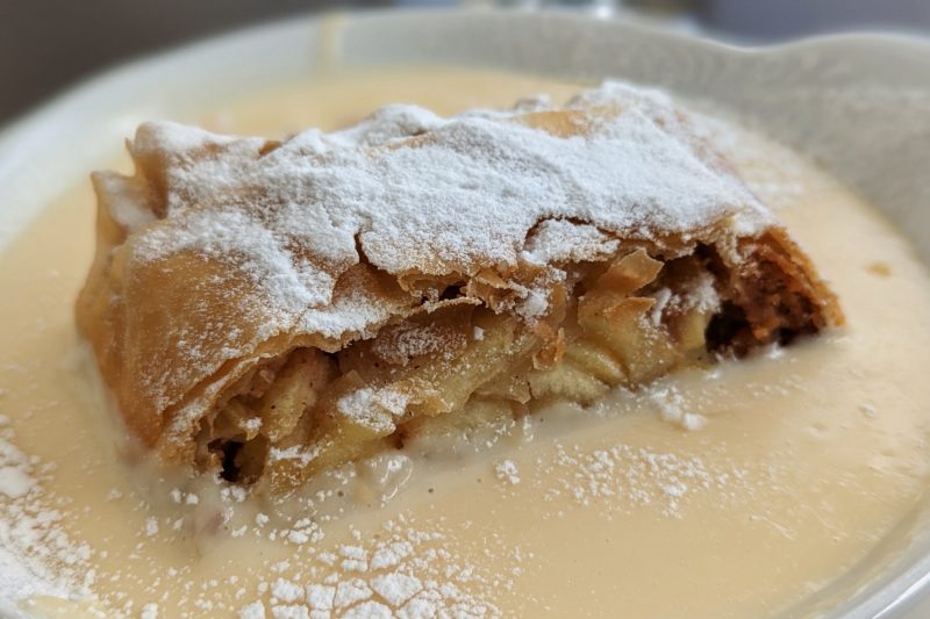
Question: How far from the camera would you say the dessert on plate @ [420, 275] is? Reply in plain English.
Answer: Relative to the camera, the dessert on plate @ [420, 275] sits at a depth of 20.4 centimetres.

